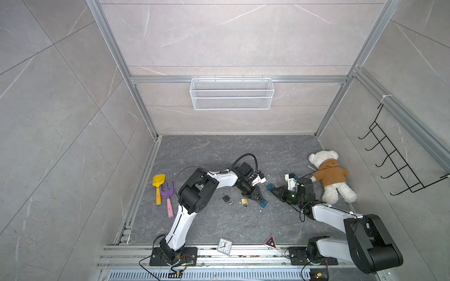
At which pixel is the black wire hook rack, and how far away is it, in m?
(377, 145), 0.761 m
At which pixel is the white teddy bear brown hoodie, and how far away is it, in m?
(332, 177), 0.947 m
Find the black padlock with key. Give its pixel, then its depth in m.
(226, 198), 0.917 m
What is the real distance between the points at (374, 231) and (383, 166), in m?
0.396
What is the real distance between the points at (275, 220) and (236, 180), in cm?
31.5
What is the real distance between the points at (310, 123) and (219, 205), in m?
0.845
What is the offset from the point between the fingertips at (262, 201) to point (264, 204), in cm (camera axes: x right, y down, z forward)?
0.6, 1.5, -0.7
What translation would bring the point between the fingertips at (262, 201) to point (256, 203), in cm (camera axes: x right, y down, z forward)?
-2.9, 1.9, 2.2
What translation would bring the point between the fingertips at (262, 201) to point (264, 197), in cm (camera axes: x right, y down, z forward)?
1.7, -0.9, 4.3
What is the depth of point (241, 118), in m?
1.165
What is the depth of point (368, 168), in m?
0.846
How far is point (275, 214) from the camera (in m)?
0.876
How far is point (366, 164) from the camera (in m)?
0.861
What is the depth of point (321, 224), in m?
0.841
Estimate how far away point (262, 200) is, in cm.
87.9
